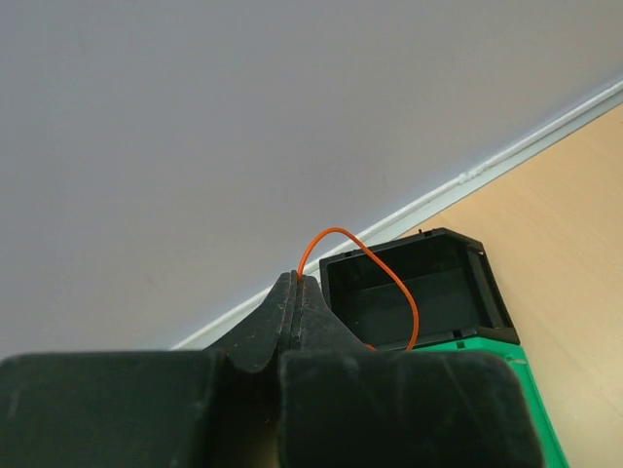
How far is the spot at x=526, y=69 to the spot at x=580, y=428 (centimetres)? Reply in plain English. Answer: Estimated: 37.6 cm.
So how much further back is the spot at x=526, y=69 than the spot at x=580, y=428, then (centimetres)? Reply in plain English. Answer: By about 10.1 cm.
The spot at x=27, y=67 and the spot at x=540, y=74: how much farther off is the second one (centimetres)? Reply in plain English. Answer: Looks like 20.0 cm.
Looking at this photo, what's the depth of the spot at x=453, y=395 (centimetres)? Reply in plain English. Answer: Roughly 3.2 cm.
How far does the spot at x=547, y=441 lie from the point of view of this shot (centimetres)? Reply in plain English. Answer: It's roughly 30.6 cm from the lens.
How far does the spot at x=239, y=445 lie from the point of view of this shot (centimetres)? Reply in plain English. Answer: 5.1 cm, roughly.
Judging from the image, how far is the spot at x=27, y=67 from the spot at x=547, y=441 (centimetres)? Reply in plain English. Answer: It's about 47.4 cm.
